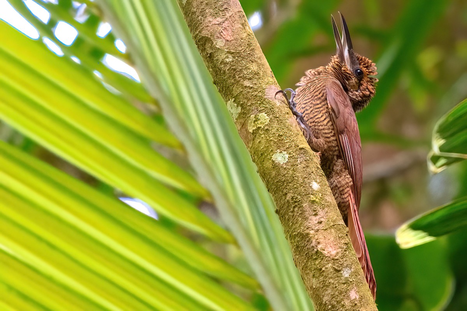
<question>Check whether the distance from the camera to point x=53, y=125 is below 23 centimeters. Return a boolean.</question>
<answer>False</answer>
